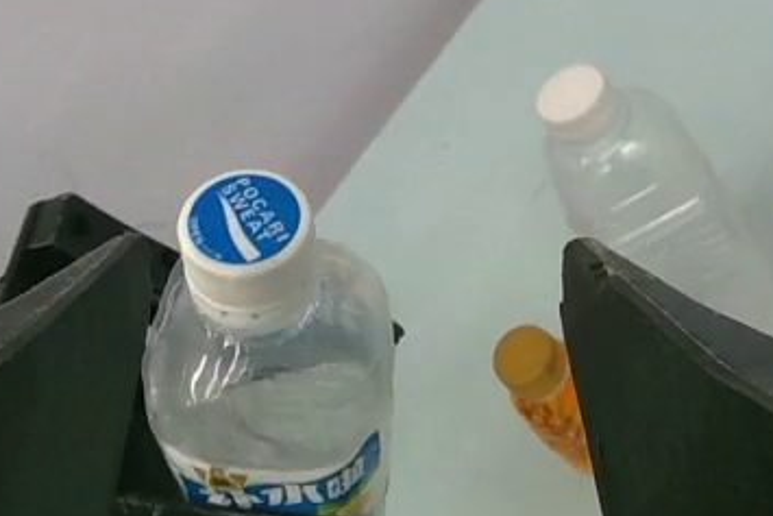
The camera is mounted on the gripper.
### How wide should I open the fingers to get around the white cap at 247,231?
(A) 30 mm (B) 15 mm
A

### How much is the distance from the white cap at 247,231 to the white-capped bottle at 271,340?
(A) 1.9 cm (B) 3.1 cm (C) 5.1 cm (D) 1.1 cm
B

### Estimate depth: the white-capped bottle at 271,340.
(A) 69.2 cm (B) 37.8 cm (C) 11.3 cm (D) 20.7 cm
D

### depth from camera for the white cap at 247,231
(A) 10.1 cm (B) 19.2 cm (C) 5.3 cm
B

